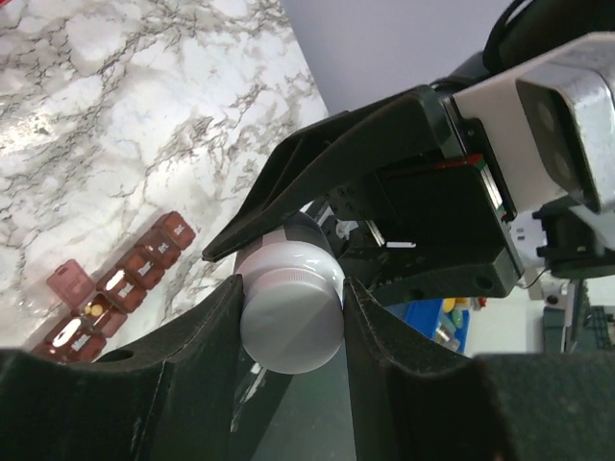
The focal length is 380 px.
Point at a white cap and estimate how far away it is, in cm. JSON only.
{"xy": [291, 317], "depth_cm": 13.5}
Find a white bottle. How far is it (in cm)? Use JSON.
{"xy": [291, 273], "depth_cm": 13.8}
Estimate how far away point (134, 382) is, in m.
0.049
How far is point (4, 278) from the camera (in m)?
0.297
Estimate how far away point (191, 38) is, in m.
0.484
